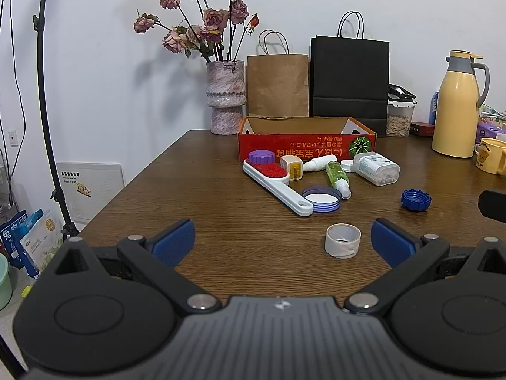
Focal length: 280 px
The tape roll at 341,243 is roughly 4.2 centimeters across.
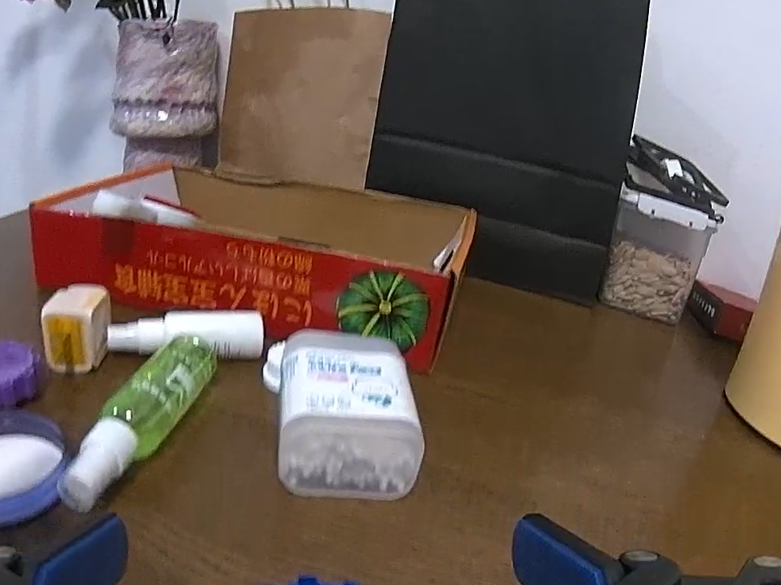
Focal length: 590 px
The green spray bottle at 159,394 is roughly 3.2 centimeters across.
